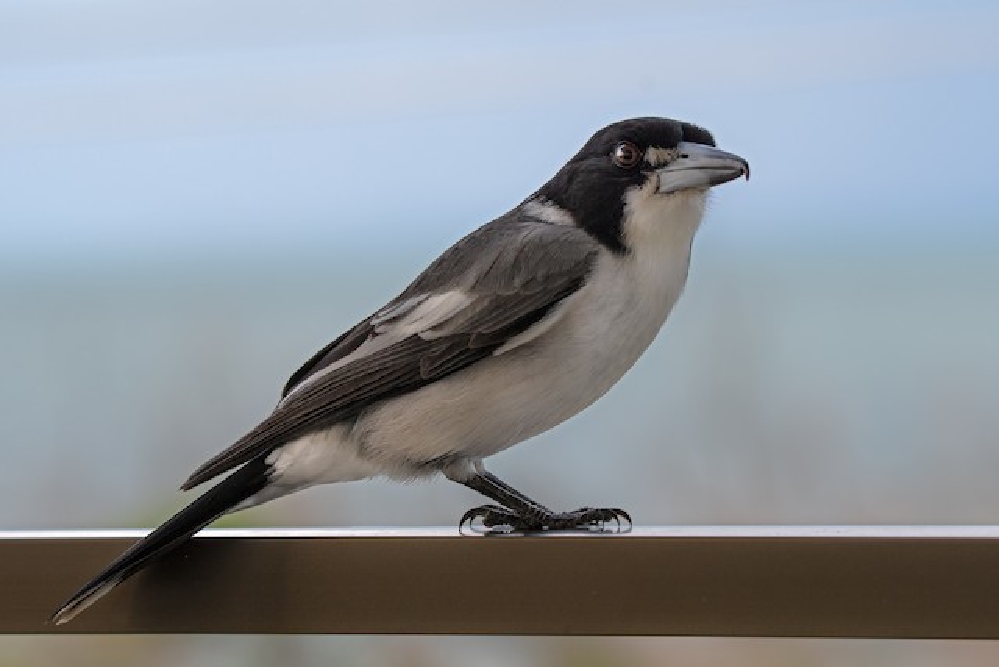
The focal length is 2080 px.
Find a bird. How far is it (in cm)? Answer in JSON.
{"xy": [481, 347], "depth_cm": 56.2}
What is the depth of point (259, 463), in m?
0.55
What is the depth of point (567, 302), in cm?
56.3
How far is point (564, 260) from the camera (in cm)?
56.8
